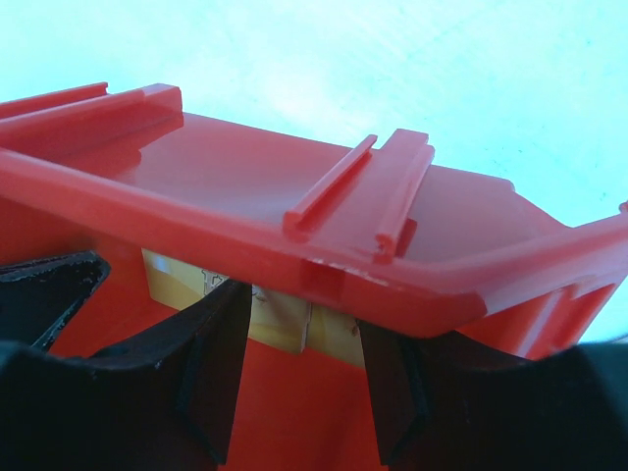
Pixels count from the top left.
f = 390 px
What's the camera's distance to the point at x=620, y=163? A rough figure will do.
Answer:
Approximately 20 cm.
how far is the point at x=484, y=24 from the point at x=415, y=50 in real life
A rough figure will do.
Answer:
I get 4 cm.
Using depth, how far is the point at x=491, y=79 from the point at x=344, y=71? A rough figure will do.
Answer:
approx 8 cm
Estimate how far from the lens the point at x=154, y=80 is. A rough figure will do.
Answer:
It's roughly 22 cm from the lens.
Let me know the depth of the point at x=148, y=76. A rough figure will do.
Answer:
It's roughly 22 cm from the lens.
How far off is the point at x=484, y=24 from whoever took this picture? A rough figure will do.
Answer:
Approximately 20 cm.
